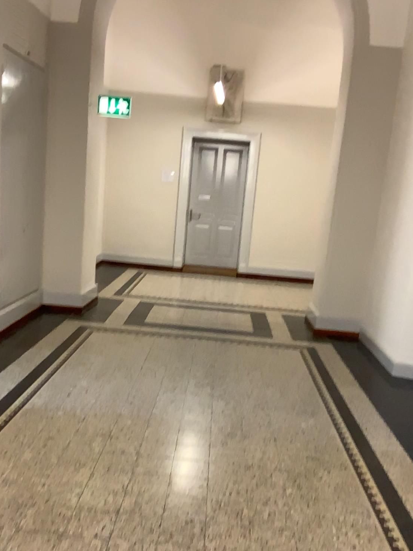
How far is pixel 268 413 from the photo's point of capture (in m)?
4.07

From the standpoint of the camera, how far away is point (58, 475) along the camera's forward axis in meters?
2.97

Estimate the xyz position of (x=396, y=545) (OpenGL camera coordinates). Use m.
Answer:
(0.85, -1.20, -2.61)

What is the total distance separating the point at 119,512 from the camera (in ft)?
8.83

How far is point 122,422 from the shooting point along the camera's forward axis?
3.71 meters

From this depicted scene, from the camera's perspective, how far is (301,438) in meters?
3.71

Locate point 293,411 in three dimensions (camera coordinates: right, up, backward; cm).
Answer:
(61, -95, -417)

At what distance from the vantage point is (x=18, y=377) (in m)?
4.33

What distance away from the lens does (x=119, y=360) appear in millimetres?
4939

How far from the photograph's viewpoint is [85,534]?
2491 mm

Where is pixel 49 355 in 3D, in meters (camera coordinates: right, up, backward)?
(-1.29, -0.66, -4.89)

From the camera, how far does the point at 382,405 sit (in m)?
4.45
